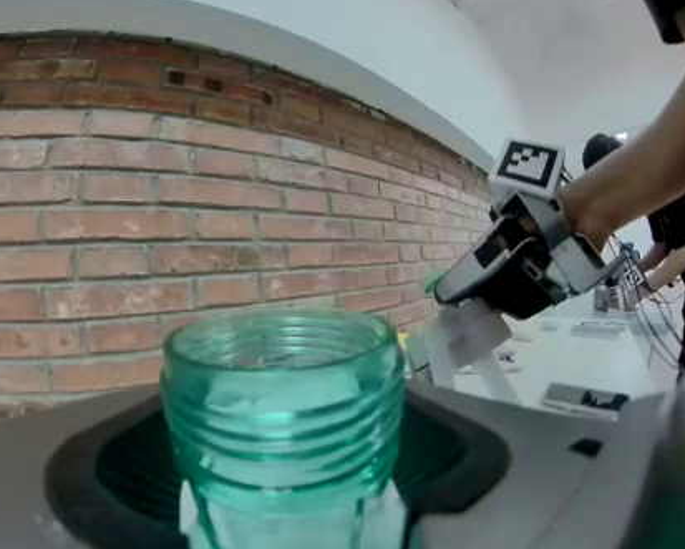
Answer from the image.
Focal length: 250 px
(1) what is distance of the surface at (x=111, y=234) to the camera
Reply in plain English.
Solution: Around 27 cm.
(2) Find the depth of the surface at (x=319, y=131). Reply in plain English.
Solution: Estimated at 54 cm.
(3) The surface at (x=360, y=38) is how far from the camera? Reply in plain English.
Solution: Roughly 45 cm.
